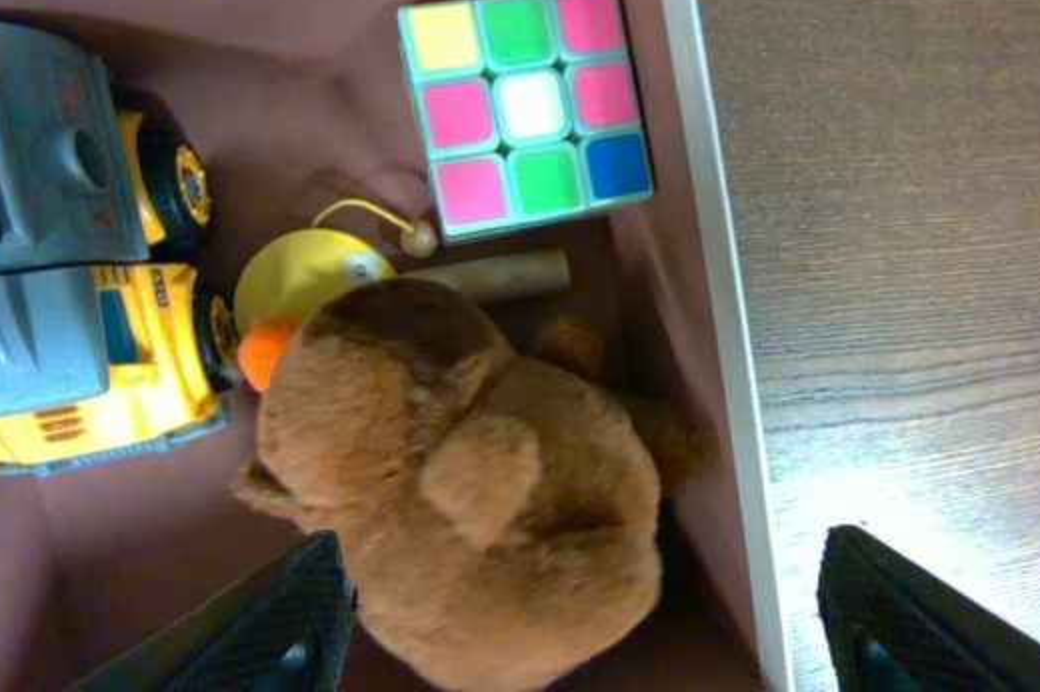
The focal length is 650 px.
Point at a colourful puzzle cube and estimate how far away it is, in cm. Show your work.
Location: (527, 109)
Edges: (423, 125), (635, 84)
Apparent size = sqrt((635 - 423)^2 + (125 - 84)^2) = 216 px
Actual size ≈ 5.5 cm
Distance from the camera = focal length * actual size / apparent size = 650 * 5.5 / 216 = 16.6 cm
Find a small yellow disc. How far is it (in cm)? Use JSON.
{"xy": [301, 283], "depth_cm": 19.7}
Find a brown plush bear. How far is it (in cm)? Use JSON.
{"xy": [481, 495], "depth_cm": 14.0}
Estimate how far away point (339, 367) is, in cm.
14.5
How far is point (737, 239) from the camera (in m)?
0.24
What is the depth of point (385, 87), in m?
0.21
